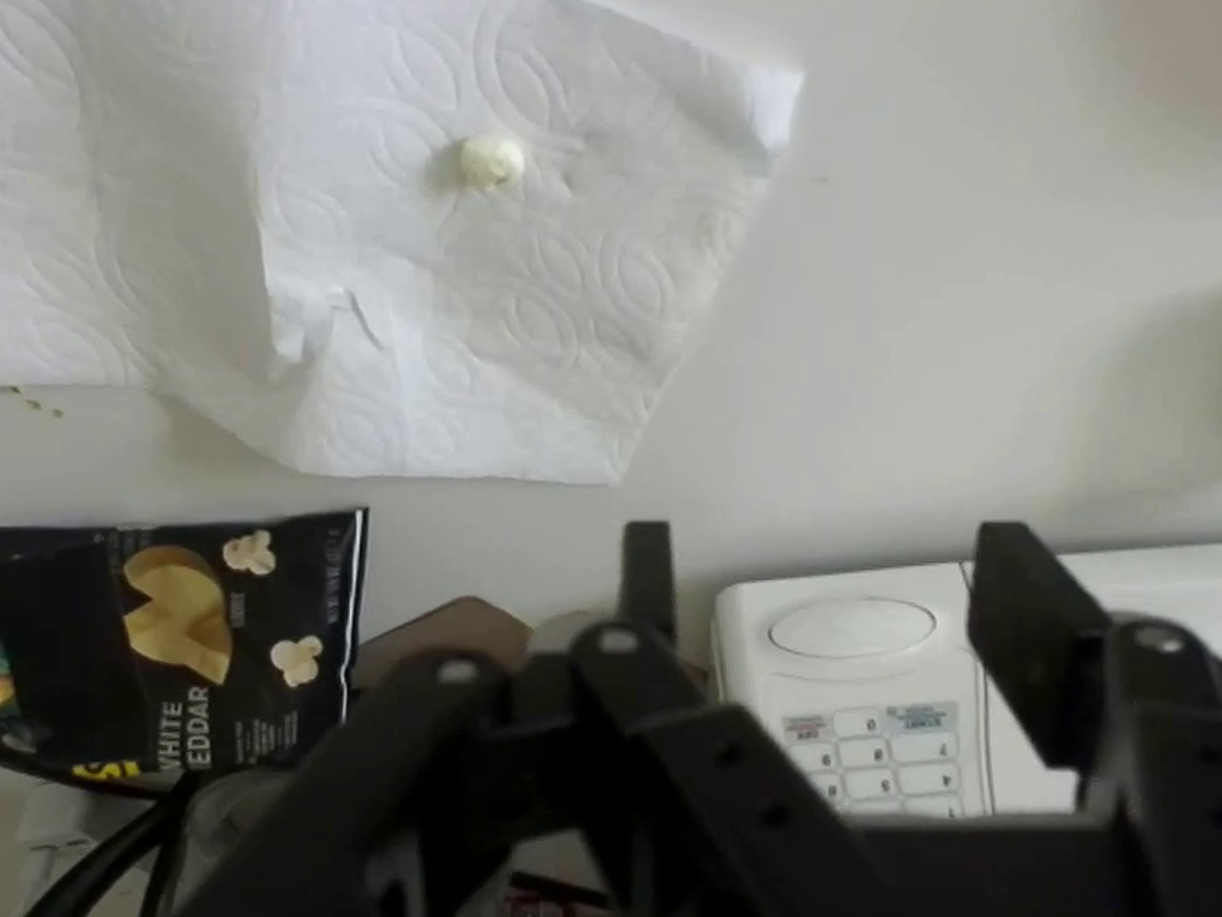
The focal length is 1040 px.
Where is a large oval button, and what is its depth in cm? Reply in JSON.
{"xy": [851, 628], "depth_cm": 40.4}
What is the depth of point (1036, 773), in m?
0.36
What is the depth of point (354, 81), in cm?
28.4
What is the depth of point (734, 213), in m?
0.32
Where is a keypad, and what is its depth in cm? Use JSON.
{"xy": [871, 759], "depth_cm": 37.3}
